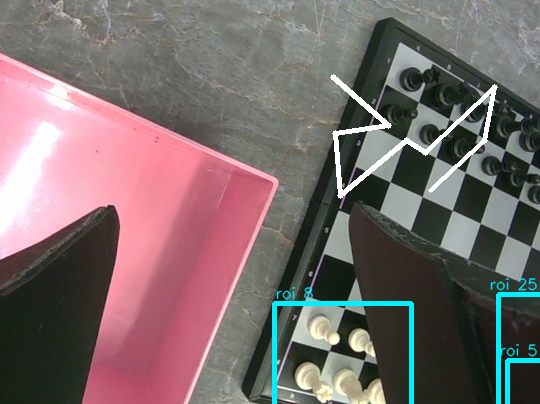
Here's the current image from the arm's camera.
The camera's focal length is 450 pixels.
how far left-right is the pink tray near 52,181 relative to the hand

Left: 10.7 cm.

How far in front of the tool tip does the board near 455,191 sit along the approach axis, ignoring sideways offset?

11.9 cm.

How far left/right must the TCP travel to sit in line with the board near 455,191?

Right: 17.0 cm.

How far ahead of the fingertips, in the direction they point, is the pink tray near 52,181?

7.6 cm.

